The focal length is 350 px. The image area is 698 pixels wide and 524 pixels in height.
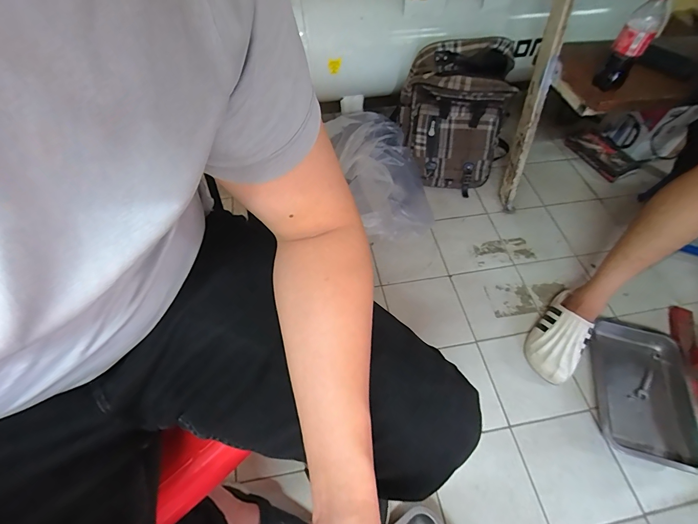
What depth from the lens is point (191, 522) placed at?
1.583ft

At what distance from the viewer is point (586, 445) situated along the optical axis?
2.419 ft

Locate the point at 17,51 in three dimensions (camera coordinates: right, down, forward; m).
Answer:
(-0.123, -0.078, 0.131)

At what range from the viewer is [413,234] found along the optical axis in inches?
41.37

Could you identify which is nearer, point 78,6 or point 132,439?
point 78,6

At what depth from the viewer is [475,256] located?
102.0 cm

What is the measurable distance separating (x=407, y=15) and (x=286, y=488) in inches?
44.81

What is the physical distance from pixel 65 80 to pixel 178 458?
0.391 meters

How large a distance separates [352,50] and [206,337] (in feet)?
3.272

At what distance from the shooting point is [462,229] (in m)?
1.064

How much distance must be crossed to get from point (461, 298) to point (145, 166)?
2.882 ft

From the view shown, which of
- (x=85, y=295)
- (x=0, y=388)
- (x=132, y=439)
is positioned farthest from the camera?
(x=132, y=439)

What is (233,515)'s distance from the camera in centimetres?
56.8

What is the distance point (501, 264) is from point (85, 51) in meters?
1.022

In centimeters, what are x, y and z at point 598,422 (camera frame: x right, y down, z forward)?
(53.8, 34.6, 75.9)

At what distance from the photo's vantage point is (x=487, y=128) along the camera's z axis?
1.023 metres

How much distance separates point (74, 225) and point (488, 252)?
1002 mm

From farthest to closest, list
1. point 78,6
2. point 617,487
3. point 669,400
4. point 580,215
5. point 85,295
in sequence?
point 580,215 → point 669,400 → point 617,487 → point 85,295 → point 78,6

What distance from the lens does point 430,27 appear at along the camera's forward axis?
0.909 meters

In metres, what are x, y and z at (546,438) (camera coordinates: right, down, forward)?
(0.420, 0.375, 0.748)

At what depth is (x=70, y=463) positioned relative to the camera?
285 millimetres

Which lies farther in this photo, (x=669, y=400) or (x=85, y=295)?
(x=669, y=400)

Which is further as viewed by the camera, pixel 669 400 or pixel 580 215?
pixel 580 215
